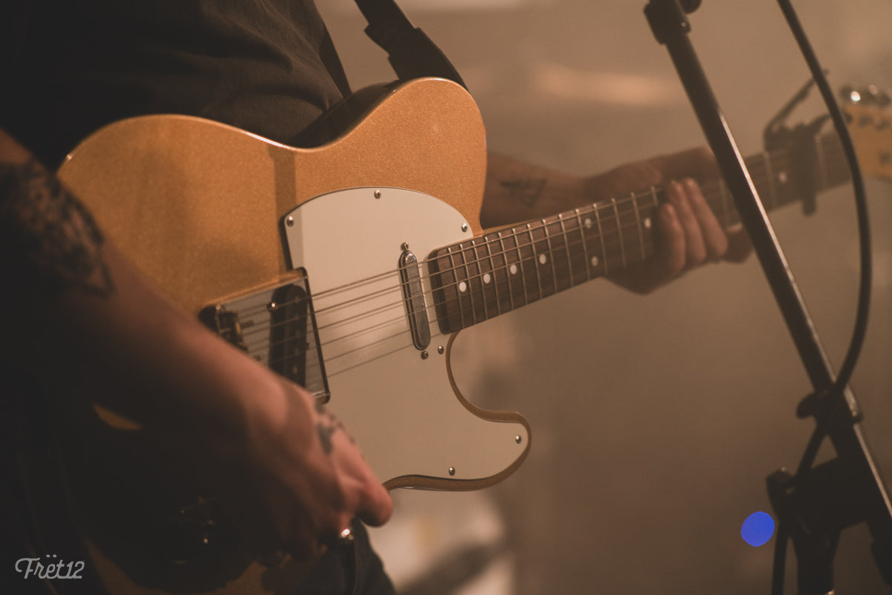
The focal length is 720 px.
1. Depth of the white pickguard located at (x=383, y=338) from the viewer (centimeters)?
49 cm
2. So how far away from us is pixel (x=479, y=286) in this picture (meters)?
0.55 m
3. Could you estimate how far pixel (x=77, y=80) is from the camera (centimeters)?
43 cm
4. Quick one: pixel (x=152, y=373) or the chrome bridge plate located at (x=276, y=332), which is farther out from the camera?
the chrome bridge plate located at (x=276, y=332)
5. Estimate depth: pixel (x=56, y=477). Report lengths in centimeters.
39 cm
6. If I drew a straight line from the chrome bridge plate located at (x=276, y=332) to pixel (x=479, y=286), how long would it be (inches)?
7 in
